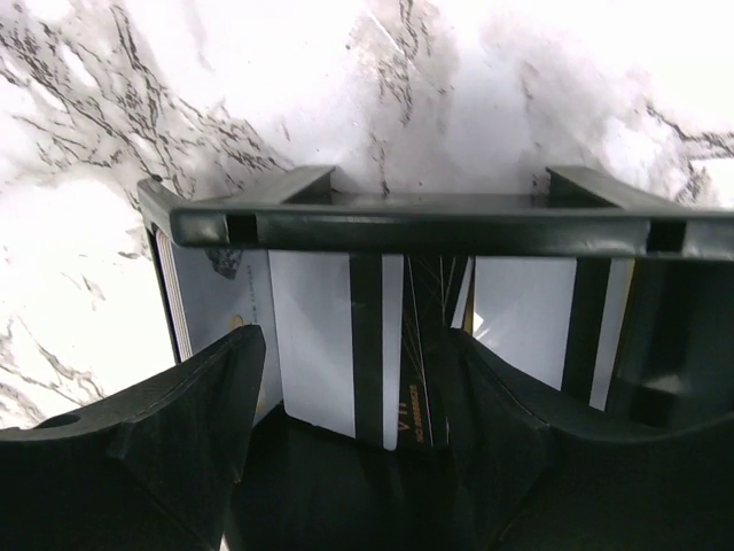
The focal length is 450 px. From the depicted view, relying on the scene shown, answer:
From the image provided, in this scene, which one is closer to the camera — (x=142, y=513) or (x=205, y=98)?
(x=142, y=513)

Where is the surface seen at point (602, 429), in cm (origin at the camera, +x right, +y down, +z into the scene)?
(3.5, 2.2, 6.7)

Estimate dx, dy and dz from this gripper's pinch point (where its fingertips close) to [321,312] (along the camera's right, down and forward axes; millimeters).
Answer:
(-12, -7, 21)

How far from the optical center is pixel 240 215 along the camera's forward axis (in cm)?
9.8

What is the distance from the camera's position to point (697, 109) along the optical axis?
148 mm

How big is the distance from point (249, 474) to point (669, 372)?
14.9 cm

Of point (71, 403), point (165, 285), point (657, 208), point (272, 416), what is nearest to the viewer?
point (657, 208)

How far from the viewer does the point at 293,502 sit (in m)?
0.155

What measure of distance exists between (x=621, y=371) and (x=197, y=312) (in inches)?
5.88

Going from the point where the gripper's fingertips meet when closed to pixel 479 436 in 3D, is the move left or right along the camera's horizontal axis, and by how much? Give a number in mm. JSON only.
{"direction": "right", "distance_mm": 31}

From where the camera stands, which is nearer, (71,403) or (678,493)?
(678,493)

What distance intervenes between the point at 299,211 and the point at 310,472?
0.365 ft

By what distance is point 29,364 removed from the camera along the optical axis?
0.224 meters

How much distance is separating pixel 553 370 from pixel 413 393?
0.053 meters

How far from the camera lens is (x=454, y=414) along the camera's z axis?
0.129 metres

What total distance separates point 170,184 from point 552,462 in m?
0.173

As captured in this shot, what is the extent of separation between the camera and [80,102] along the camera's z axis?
173 millimetres

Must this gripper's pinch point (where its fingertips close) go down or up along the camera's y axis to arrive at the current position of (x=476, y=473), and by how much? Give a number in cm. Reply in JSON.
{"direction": "down", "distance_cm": 2.5}

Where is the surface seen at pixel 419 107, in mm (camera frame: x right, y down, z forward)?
(17, -62, 159)

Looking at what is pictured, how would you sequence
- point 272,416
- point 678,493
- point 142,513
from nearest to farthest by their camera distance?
1. point 678,493
2. point 142,513
3. point 272,416

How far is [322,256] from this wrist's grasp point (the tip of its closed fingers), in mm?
33

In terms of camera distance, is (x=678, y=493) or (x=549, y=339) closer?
(x=678, y=493)

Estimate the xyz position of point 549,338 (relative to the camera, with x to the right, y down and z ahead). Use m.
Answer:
(0.065, 0.021, 0.163)

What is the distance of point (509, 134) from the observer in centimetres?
15.9

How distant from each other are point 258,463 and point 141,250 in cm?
10.3

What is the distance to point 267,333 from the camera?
0.583ft

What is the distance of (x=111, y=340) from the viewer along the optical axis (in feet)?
0.698
